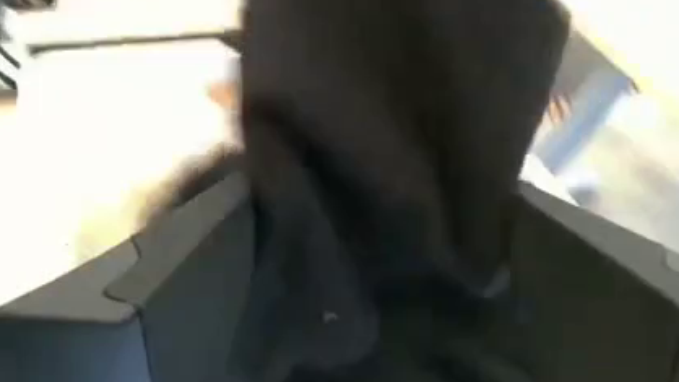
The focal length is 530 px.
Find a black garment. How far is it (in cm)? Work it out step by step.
Location: (405, 33)
Edges: (243, 126), (528, 142)
Apparent span = sqrt((528 - 243)^2 + (142 - 126)^2) = 285 px
Physical span ≈ 5.6 cm
Distance = focal length * physical span / apparent span = 530 * 5.6 / 285 = 10.4 cm
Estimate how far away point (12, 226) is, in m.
0.460
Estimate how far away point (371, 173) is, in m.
0.104
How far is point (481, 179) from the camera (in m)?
0.103
